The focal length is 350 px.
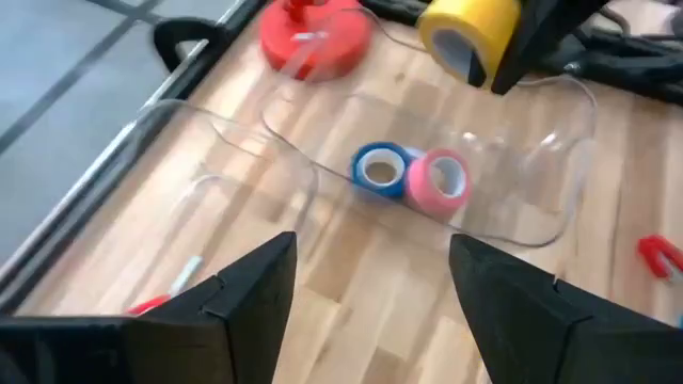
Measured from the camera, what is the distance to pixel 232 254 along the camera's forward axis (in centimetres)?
34.8

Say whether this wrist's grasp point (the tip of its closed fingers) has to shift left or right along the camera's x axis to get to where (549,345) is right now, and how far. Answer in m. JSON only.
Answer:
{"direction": "right", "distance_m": 0.028}

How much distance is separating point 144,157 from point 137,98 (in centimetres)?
145.6

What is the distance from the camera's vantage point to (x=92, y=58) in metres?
1.73

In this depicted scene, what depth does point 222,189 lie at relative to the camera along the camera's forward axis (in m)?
0.38

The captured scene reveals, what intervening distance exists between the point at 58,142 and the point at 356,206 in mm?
1704

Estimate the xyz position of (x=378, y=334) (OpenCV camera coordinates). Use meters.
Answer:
(0.031, 0.126, 0.314)

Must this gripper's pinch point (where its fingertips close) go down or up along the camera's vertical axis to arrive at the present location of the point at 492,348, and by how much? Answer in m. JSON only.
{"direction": "down", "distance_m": 0.018}

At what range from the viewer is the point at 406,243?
1.150 ft

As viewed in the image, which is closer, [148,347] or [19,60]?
[148,347]

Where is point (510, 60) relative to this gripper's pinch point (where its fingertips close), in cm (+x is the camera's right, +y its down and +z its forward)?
(8.1, -9.3, 7.7)

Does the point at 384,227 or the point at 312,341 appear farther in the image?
the point at 384,227

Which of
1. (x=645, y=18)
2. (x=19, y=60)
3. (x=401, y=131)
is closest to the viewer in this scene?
(x=401, y=131)

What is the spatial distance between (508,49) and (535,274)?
0.15 m

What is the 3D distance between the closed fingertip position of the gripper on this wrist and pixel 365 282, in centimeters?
23.4

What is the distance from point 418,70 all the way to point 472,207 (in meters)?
0.20

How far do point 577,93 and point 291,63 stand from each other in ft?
1.20

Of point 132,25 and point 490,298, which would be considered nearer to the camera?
point 490,298

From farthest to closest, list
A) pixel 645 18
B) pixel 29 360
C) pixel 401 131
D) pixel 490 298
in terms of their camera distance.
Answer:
1. pixel 645 18
2. pixel 401 131
3. pixel 490 298
4. pixel 29 360

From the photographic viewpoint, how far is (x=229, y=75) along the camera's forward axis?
45.1 cm

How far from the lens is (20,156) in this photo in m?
1.46

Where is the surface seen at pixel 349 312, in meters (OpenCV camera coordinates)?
(0.005, 0.109, 0.322)

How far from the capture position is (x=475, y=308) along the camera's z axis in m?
0.09

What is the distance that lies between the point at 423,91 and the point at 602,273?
278 mm

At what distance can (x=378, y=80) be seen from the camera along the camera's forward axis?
44.5 cm

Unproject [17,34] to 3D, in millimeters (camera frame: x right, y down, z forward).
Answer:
(-1713, -845, 1802)

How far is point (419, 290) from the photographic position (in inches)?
13.01
